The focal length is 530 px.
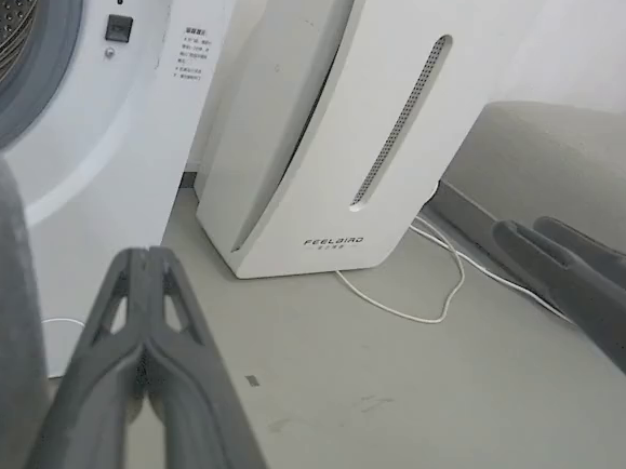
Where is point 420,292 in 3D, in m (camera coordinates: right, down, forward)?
(0.212, 0.121, 1.216)

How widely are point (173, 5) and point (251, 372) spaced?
1.900ft

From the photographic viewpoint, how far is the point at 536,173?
47.43 inches

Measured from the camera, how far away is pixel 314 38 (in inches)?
31.80

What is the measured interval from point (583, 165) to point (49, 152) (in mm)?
1007

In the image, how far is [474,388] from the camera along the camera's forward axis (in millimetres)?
1026

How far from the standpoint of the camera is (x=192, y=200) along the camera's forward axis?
1.18m

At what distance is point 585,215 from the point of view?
114.0 centimetres

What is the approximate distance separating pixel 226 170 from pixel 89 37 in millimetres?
596

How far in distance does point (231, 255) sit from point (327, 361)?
0.840ft

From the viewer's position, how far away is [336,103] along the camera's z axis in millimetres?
820

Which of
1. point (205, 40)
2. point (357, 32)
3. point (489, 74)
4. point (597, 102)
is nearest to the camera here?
point (205, 40)

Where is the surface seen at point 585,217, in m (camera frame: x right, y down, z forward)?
(0.488, -0.032, 1.141)

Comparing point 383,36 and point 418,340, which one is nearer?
point 383,36

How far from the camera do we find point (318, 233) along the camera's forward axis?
1.02 meters

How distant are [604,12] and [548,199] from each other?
1.819 ft

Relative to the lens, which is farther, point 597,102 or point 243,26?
point 597,102

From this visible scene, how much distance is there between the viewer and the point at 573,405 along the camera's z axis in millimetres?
1099

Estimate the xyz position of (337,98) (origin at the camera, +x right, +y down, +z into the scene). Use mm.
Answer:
(32, -200, 816)

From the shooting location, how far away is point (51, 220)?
0.49 m

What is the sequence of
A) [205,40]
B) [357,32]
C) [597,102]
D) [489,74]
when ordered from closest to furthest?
[205,40] < [357,32] < [489,74] < [597,102]

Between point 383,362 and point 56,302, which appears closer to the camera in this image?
point 56,302

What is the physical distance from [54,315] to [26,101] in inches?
10.43
